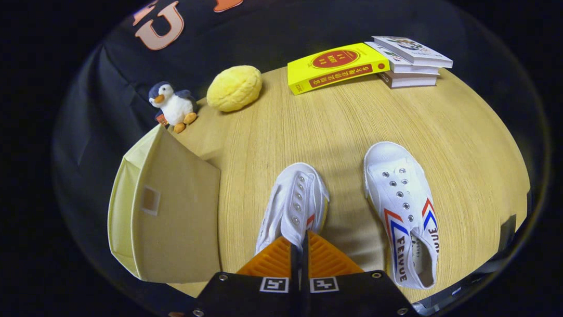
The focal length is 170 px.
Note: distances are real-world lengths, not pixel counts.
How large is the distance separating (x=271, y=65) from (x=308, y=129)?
0.462 m

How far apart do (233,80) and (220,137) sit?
16.9 cm

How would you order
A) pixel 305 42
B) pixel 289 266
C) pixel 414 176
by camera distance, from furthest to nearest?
pixel 305 42 > pixel 414 176 > pixel 289 266

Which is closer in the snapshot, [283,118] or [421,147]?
[421,147]

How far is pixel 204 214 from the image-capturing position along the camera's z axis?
252mm

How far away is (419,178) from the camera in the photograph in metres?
0.157

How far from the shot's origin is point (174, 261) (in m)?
0.149

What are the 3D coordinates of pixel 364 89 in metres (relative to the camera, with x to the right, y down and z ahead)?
(0.181, -0.181, 0.324)

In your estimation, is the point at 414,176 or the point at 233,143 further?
the point at 233,143

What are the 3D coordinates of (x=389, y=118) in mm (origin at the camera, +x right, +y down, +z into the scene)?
(196, -88, 262)

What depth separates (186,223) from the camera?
207 mm

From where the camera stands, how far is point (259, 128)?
14.72 inches

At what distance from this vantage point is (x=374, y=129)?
26.3 centimetres

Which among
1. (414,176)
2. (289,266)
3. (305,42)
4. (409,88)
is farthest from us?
(305,42)

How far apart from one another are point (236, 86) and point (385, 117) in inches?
13.79

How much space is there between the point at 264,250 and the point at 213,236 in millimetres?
192

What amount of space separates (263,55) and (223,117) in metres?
0.344

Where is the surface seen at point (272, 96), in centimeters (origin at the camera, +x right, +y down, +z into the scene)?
(-2.7, -18.9, 42.8)

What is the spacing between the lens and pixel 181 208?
21.0cm

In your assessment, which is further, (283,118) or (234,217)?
(283,118)

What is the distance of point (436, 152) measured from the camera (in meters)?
0.194

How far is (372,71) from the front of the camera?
0.303m

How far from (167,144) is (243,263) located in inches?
9.50
